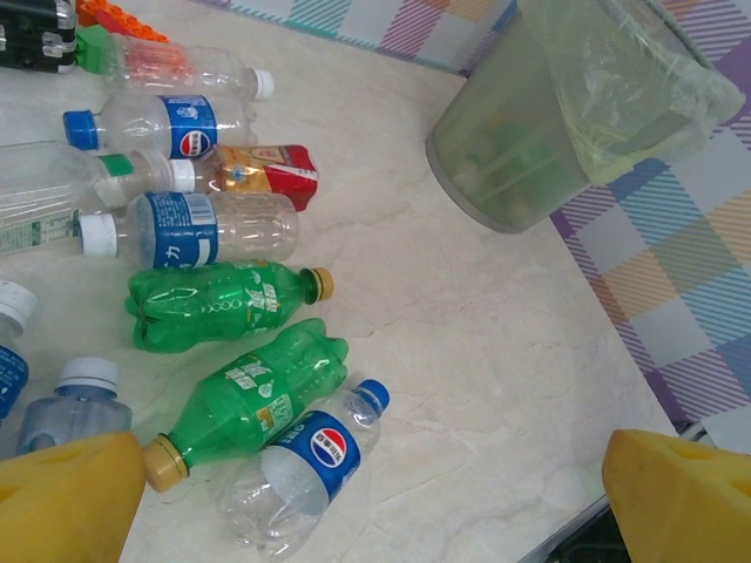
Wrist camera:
<question>If the green bottle at <241, 407> swapped spots with whatever lies at the centre of the frame, would the green bottle at <241, 407> head left or right?</question>
<answer>right</answer>
<question>Would denying that the green bottle at <241, 407> is to the right of the white cap at <97, 228> be a mistake?</question>
<answer>yes</answer>
<question>Does moving the blue-labelled bottle at <176, 126> to the image centre require decreasing its x-coordinate?</question>
<answer>no</answer>
